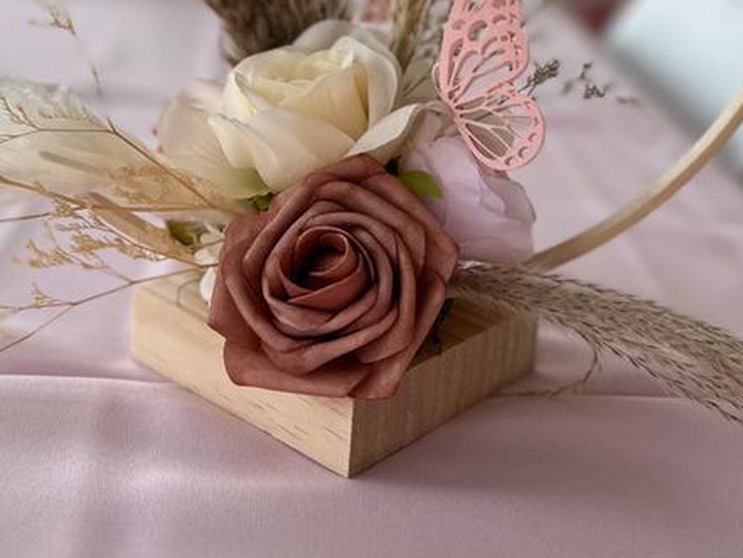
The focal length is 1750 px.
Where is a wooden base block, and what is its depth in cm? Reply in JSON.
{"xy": [332, 418], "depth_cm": 52.4}
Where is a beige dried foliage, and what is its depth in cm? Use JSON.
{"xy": [701, 366], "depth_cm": 55.0}
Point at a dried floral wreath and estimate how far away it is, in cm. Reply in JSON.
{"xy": [304, 90], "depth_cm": 52.5}
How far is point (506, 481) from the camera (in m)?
0.535
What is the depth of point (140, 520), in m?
0.501
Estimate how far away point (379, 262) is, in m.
0.505
